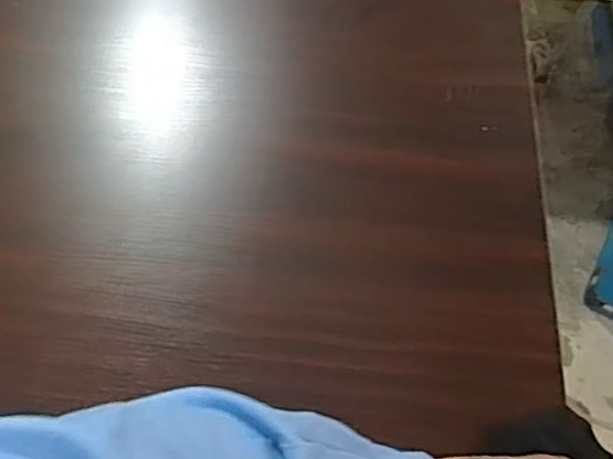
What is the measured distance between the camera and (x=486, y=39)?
0.704 meters

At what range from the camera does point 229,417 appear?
382 millimetres

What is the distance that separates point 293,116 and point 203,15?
15.4 centimetres

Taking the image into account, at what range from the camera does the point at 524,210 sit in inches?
24.86

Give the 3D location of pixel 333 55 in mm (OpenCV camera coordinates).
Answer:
(27, -188, 714)

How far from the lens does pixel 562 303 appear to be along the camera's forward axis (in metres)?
1.539

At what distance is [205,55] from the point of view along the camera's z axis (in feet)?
2.335

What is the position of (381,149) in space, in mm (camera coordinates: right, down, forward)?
(73, -82, 684)

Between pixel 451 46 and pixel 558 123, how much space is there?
1296 millimetres

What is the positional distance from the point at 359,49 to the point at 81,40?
0.992ft

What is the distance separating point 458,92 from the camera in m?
0.678

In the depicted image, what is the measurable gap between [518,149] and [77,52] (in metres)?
0.459

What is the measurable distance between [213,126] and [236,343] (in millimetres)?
238

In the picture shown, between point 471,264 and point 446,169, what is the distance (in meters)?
0.094

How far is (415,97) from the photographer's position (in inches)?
27.02

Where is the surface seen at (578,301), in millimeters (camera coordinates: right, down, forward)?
(567, 146, 1534)

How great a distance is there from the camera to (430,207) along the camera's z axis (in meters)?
0.667

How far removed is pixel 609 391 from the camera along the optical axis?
1.503m
